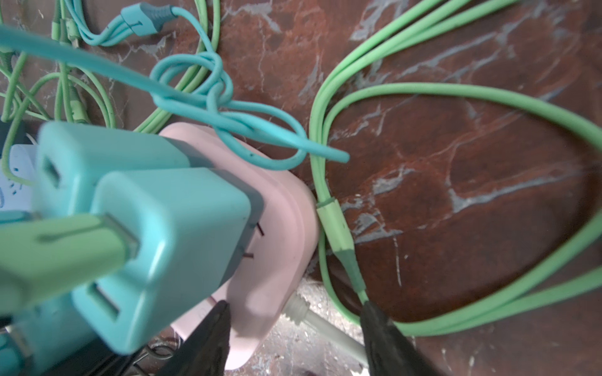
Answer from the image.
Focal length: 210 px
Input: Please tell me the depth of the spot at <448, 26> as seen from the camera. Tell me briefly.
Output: The spot at <448, 26> appears at a camera distance of 3.2 inches.
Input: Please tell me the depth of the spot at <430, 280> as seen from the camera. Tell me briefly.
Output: The spot at <430, 280> appears at a camera distance of 3.6 inches.
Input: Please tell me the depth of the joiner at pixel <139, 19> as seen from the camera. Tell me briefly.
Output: The joiner at pixel <139, 19> appears at a camera distance of 5.2 inches.
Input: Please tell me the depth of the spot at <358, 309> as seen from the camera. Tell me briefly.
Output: The spot at <358, 309> appears at a camera distance of 4.1 inches.
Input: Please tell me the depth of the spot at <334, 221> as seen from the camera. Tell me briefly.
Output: The spot at <334, 221> appears at a camera distance of 3.8 inches.
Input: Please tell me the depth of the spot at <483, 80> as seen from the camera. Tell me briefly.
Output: The spot at <483, 80> appears at a camera distance of 3.2 inches.
